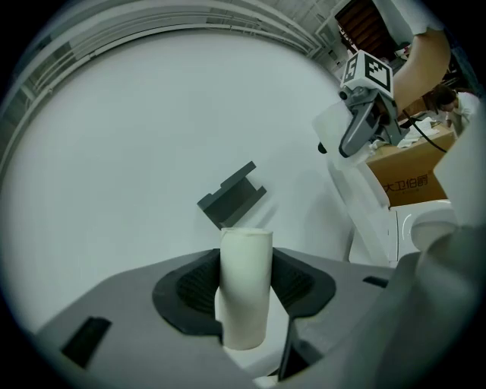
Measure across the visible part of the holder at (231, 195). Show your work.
Real size ~ 8.9 cm
Opposite edges: (223, 182), (247, 211)
Size in pixels = sqrt((247 - 223)**2 + (211 - 182)**2) = 38 px
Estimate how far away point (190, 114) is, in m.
0.340
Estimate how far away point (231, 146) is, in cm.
37.5
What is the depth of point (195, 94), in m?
0.358
